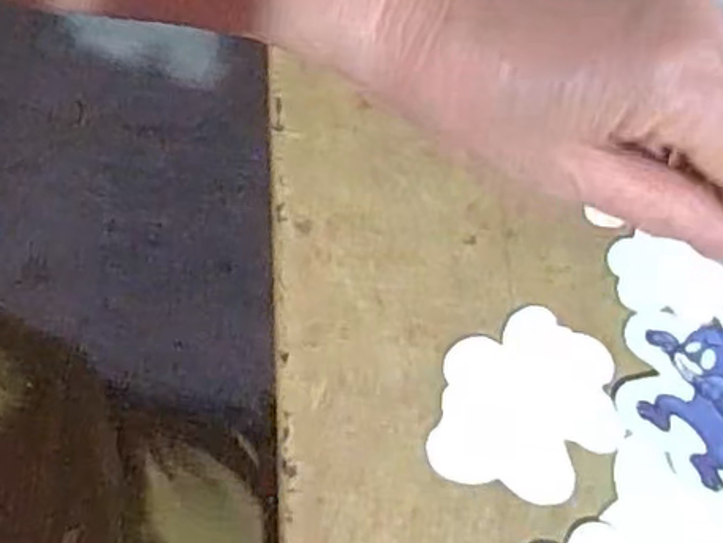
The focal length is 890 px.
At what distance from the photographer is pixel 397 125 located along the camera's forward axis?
315 millimetres

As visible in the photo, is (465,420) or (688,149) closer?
(688,149)

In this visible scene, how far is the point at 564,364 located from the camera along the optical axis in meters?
0.295

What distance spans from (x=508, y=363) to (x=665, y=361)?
50 millimetres

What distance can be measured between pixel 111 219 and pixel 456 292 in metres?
0.237

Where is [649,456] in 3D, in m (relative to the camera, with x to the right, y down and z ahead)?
(0.087, 0.055, 0.287)

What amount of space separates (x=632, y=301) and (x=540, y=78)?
0.322ft

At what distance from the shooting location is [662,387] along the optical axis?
294 mm

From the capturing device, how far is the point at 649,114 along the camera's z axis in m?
0.236

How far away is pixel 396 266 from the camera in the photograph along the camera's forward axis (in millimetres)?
300

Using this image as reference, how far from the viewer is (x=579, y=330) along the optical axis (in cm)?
30.0

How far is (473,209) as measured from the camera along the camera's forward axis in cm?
30.8

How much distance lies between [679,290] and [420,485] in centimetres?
10.7

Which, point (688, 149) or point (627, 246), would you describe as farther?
point (627, 246)

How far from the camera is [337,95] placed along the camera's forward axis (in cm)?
31.5

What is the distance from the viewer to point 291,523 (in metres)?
0.274

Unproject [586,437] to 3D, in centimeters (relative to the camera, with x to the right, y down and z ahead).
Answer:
(6.8, 5.0, 28.8)

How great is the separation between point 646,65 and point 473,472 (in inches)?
5.14

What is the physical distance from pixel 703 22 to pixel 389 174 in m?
0.115

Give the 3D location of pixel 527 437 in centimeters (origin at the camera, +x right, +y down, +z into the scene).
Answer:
(5.0, 5.0, 28.7)
